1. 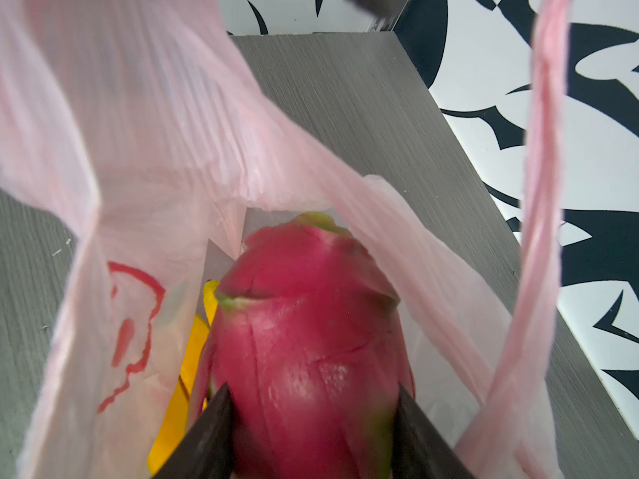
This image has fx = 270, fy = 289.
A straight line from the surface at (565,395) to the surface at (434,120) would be forty-one centimetres long.
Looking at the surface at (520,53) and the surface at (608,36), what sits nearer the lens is the surface at (608,36).
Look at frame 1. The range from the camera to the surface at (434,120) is forty-five centimetres.
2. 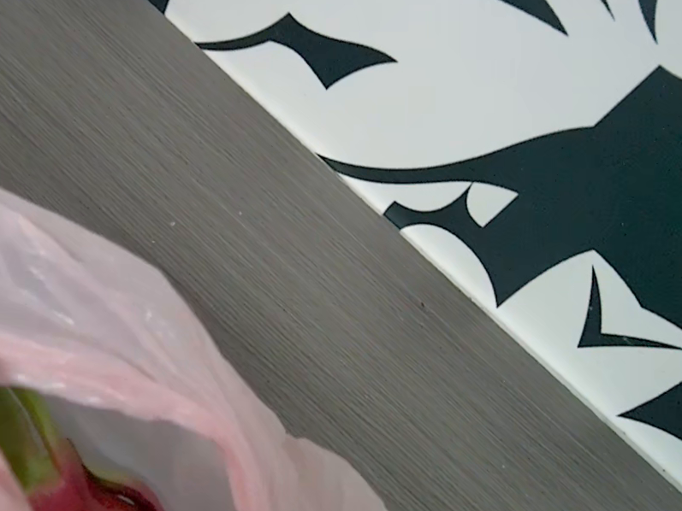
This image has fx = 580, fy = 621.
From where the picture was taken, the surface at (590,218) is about forty-seven centimetres away.
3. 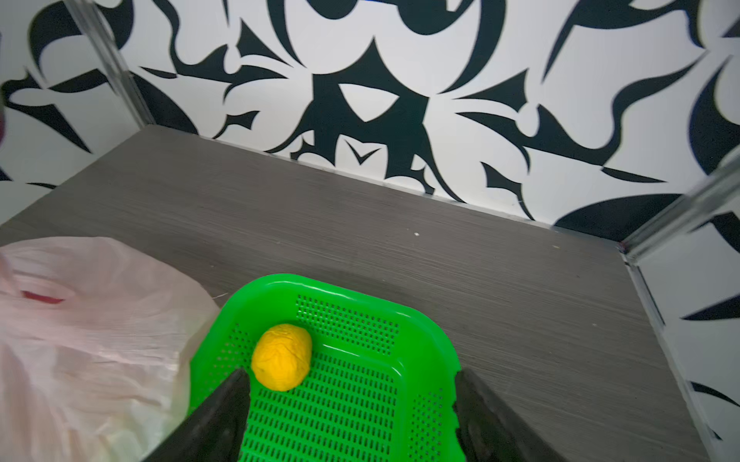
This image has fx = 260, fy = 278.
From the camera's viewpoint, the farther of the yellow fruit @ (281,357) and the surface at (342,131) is the surface at (342,131).
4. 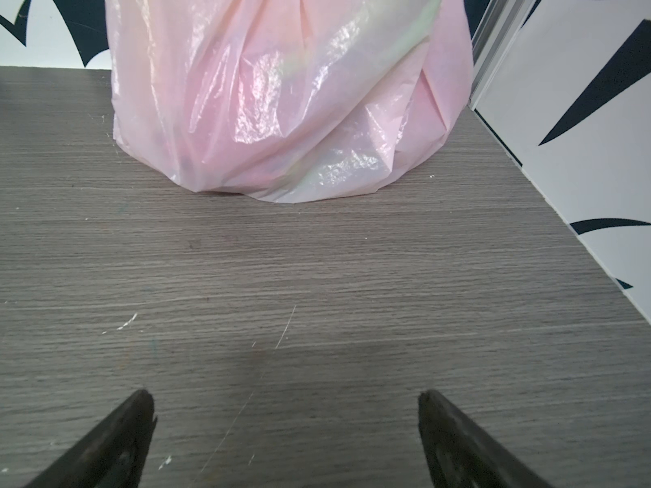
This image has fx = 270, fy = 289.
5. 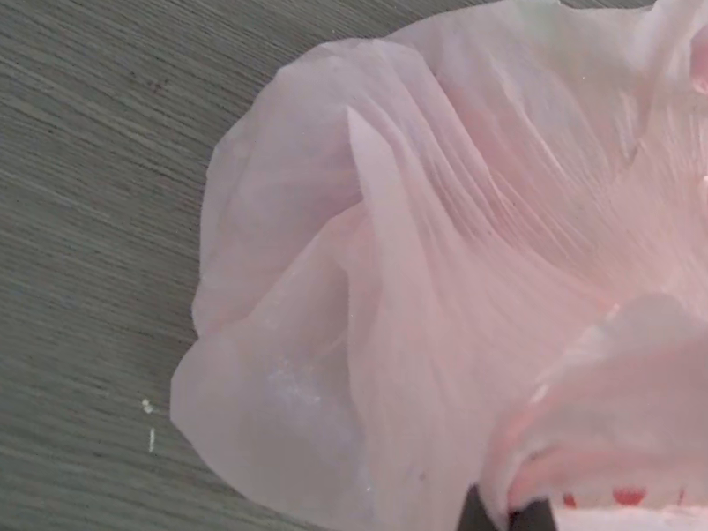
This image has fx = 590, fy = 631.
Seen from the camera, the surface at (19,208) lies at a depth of twenty-six centimetres.
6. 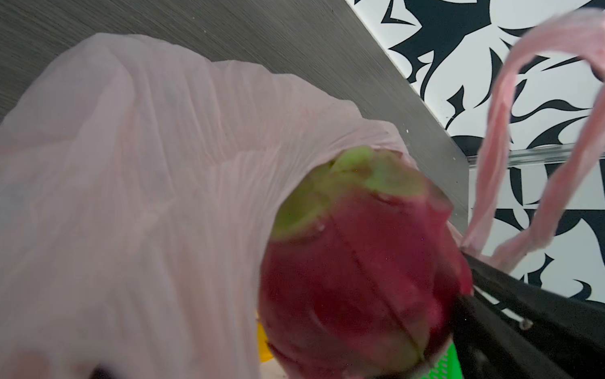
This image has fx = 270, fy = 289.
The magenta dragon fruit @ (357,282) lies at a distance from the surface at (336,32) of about forty-three centimetres.
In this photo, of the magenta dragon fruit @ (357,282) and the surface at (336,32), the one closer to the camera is the magenta dragon fruit @ (357,282).
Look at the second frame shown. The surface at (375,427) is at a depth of thirty-six centimetres.
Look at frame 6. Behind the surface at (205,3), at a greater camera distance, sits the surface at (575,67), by twenty-one centimetres.
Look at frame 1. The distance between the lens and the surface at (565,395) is thirty-six centimetres.
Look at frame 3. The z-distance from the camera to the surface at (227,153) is sixty-two centimetres.
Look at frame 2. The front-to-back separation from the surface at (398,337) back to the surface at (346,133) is nine centimetres.
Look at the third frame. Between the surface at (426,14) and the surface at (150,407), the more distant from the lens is the surface at (426,14).
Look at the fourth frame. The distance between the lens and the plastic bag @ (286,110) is fourteen centimetres.
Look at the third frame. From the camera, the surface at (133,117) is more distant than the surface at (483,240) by seventeen centimetres.
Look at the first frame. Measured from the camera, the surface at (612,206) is thirty-six centimetres away.
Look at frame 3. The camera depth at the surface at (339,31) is forty-five centimetres.
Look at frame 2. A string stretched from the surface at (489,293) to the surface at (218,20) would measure thirty-two centimetres.
